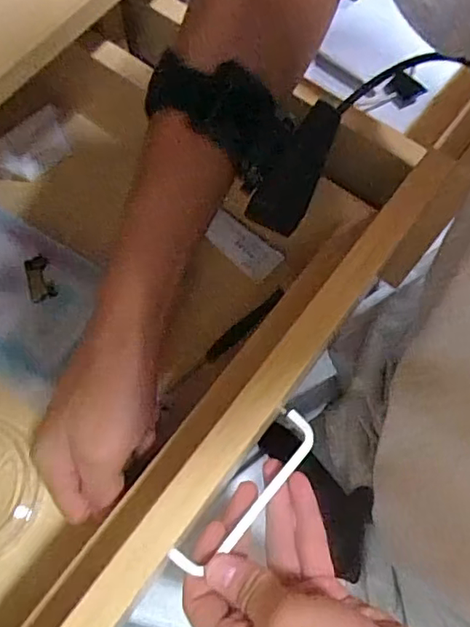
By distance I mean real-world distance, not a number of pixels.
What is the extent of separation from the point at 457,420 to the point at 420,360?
0.05 meters

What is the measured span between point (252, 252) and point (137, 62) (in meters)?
0.15

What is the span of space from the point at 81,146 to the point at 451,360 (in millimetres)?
312

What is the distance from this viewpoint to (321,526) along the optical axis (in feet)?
0.99

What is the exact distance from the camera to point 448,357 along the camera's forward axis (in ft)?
1.00

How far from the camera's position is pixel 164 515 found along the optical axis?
228 mm

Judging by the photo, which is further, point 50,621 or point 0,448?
point 0,448

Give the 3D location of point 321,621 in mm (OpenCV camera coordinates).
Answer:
(38, 134, 242)

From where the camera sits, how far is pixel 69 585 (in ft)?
0.83

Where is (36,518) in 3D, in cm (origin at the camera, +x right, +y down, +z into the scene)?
(-12.2, 12.5, 33.6)

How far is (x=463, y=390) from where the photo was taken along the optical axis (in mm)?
289

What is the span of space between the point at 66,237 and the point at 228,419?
21.6cm

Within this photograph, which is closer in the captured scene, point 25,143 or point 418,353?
point 418,353

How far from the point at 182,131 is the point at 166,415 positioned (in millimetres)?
183

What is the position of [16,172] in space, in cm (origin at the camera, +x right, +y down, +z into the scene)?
(-16.9, -10.9, 42.3)

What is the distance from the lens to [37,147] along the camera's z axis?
0.43 m

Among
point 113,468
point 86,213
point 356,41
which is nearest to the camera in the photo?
point 113,468

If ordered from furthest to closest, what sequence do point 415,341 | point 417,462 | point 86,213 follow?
point 86,213, point 415,341, point 417,462

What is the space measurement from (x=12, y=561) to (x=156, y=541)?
0.510ft

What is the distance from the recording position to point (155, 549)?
22.3cm

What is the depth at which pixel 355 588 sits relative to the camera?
1.305 feet

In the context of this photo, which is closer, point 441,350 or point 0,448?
point 441,350

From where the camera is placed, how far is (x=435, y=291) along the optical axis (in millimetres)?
316
